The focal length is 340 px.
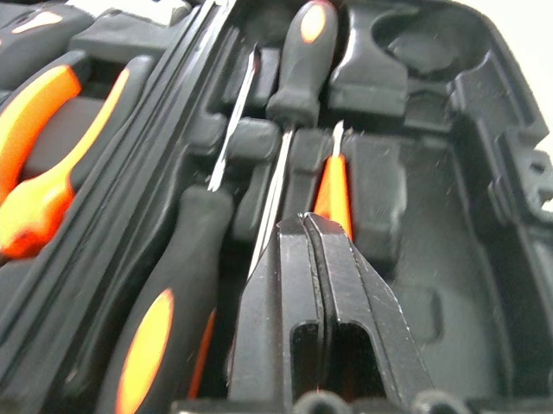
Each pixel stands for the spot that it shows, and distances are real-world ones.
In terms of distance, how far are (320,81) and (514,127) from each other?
0.077 meters

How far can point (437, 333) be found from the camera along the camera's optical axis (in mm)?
107

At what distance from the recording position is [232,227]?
113 mm

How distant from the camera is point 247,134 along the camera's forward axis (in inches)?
5.14

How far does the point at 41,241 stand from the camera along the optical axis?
0.341 ft

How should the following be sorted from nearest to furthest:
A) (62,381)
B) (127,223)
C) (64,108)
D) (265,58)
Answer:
(62,381) < (127,223) < (64,108) < (265,58)

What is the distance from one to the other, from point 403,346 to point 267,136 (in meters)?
0.090

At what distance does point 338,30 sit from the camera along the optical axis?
7.11 inches

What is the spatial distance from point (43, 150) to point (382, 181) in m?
0.124

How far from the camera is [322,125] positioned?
15.1cm

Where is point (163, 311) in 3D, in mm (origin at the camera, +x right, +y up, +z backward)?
(-30, -27, -90)

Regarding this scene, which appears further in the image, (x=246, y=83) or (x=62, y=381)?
(x=246, y=83)

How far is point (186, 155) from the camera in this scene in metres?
0.125

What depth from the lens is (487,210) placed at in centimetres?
12.3

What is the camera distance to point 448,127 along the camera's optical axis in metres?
0.149

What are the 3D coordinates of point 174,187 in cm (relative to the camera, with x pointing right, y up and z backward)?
(-3.5, 0.7, -11.6)

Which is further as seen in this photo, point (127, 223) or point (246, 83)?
point (246, 83)

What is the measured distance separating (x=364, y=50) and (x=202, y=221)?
4.57 inches

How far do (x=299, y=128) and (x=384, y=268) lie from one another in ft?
0.208

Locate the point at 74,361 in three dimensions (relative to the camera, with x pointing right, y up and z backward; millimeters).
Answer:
(-50, -38, -84)

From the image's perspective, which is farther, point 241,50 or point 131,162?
point 241,50

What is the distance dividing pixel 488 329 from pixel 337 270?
5.9 centimetres

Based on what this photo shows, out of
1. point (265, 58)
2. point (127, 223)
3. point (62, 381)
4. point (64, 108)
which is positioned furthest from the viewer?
point (265, 58)
